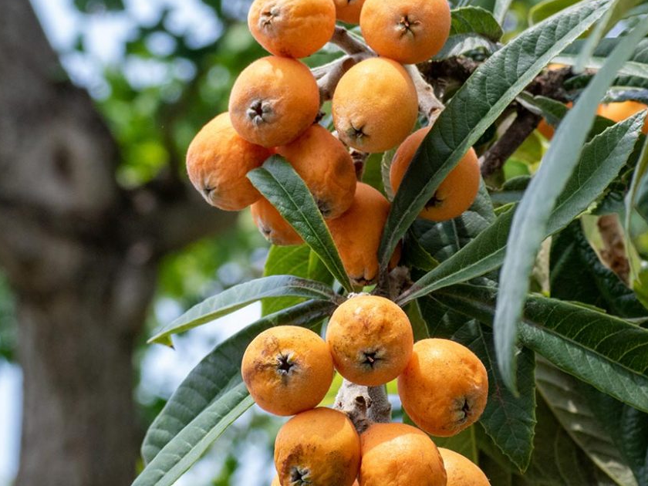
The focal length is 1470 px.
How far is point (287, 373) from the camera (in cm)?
59.4
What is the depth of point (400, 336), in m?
0.60
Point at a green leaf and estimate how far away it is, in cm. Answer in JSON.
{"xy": [641, 369], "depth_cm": 64.5}
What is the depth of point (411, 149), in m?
0.68
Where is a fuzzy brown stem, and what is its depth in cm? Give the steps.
Location: (363, 404)
Edges: (338, 394), (390, 416)
Size in the image = sqrt((390 - 338)**2 + (416 - 394)**2) = 56 px
Physical size ~ 2.4 cm
Depth = focal length * physical size / size in the image = 1470 * 2.4 / 56 = 63.0 cm
